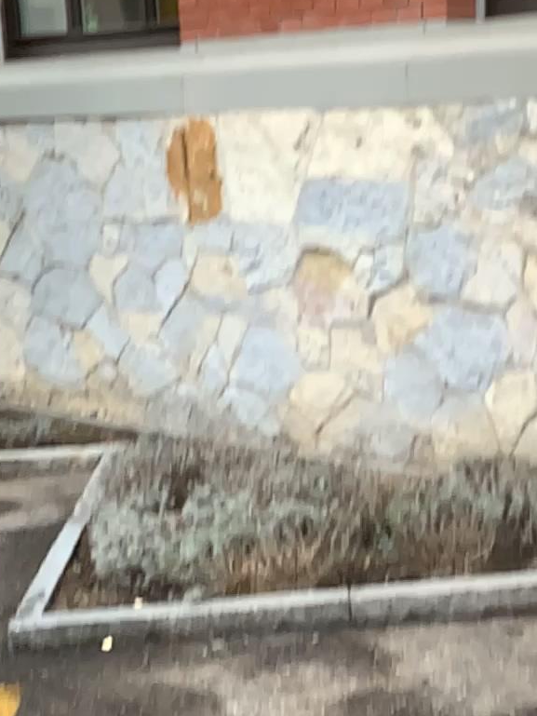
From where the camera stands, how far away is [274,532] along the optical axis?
15.3 feet

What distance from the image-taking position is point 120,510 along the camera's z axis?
16.0ft

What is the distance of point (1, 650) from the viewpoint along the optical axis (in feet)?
14.2

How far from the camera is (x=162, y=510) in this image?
4.84 m

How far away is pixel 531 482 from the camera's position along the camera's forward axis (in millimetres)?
4737

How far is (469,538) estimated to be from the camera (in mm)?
4620
